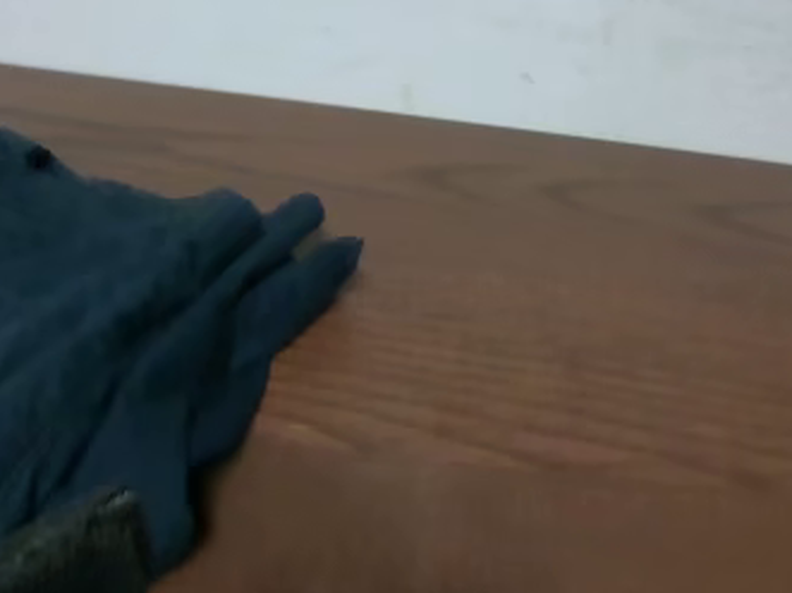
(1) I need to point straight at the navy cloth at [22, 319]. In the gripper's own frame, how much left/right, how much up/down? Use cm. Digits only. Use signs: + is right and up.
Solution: -19.2, -8.6
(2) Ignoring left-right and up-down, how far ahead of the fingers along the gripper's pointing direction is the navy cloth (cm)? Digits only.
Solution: 18.8
